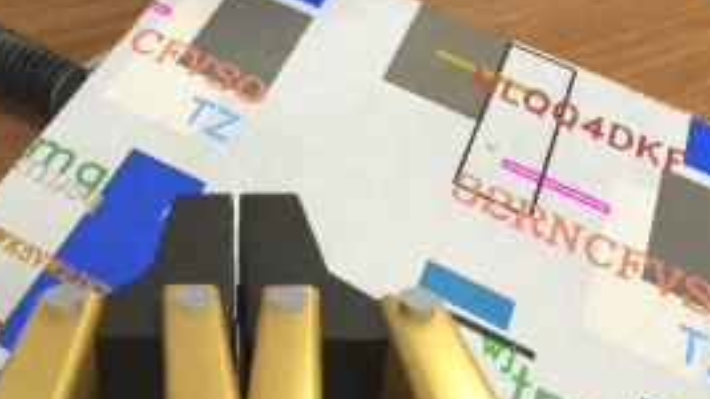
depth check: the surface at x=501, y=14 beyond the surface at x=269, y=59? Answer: Yes
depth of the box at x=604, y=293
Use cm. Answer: 16
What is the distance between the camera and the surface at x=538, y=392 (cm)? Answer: 14
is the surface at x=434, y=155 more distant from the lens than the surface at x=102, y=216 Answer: Yes
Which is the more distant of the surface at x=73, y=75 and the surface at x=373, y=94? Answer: surface at x=73, y=75
